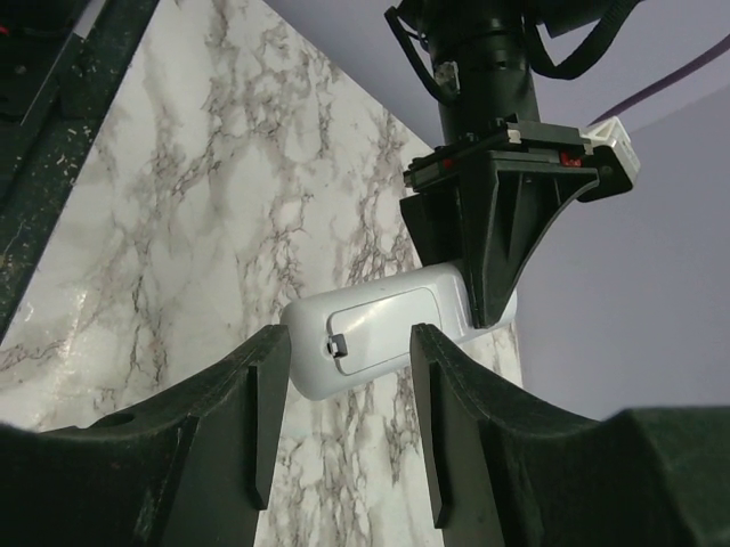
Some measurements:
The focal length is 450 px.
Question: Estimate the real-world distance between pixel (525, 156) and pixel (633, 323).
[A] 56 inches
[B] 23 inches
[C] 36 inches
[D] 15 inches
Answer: B

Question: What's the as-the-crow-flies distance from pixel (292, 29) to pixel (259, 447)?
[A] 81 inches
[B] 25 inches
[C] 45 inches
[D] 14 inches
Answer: B

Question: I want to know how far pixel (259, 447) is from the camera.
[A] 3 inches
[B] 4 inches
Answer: B

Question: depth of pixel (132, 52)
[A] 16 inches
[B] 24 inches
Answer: A

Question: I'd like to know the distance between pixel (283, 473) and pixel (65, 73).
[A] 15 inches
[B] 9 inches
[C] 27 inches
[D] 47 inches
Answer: A

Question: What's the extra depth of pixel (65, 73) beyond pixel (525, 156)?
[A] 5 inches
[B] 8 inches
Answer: A

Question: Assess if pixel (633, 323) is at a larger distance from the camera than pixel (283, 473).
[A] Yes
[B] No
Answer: A

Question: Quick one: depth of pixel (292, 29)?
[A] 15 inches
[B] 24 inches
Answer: B

